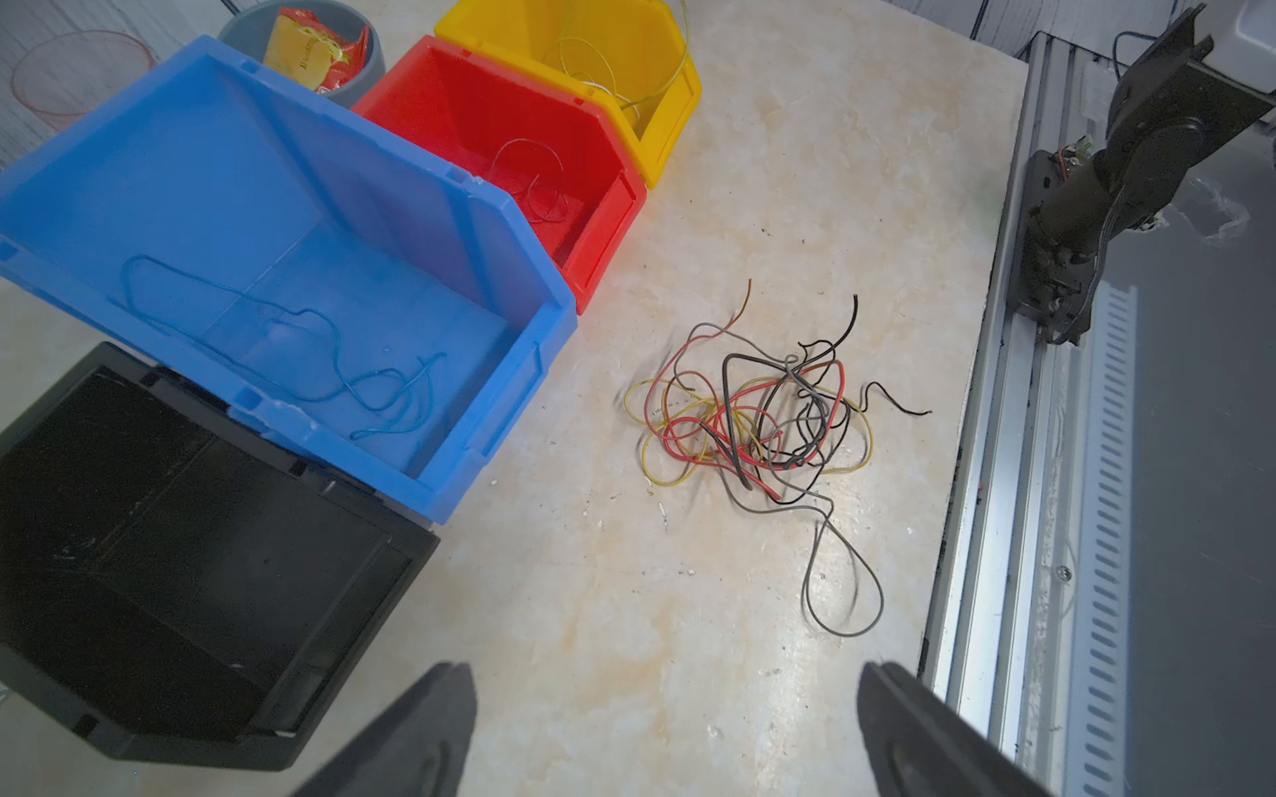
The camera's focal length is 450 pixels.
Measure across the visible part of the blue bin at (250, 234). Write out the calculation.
Physical size ≈ 14.7 cm
Edges: (203, 386), (367, 121)
Apparent size = √((367 - 203)² + (386 - 121)²) = 312 px
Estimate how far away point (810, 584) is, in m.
0.297
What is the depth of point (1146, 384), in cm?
37.9
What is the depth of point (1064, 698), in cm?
28.7
